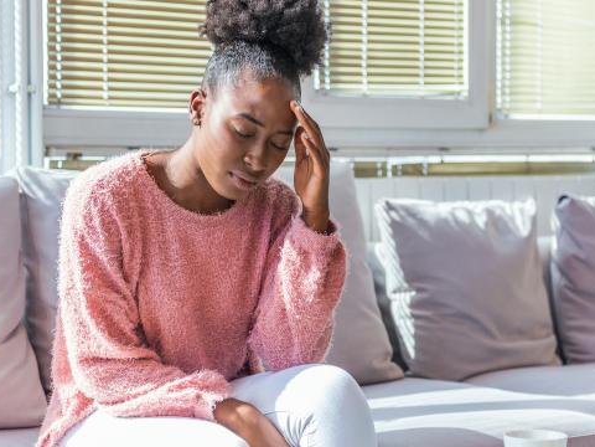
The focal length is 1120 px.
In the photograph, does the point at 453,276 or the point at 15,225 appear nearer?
the point at 15,225

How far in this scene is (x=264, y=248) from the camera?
5.97 feet

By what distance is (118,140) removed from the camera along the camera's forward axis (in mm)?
2799

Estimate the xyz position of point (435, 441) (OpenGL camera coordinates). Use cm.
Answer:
(24, -38, -199)

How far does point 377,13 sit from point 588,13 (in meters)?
0.78

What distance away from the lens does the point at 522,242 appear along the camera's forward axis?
2.83m

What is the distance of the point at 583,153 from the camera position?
3.58 m

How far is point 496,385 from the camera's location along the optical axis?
2547 mm

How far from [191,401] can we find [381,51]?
1.85 meters

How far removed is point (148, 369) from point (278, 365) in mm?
236

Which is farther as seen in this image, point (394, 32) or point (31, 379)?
point (394, 32)

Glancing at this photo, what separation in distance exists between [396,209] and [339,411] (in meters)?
1.31

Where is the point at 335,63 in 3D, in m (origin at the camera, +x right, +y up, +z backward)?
(0.11, 0.45, -3.15)

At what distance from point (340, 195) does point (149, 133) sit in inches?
21.6

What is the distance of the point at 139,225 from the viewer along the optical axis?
5.63 feet

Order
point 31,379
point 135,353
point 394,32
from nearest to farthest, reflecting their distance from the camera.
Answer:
point 135,353, point 31,379, point 394,32

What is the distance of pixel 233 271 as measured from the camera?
179 centimetres

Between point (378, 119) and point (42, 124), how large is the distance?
38.9 inches

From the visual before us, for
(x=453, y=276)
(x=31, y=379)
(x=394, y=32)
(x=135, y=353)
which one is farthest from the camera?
(x=394, y=32)

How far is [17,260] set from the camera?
2.17 m

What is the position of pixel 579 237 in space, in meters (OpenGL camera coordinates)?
(0.73, -0.04, -2.93)

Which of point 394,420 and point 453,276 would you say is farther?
point 453,276

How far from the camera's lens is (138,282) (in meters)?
1.72
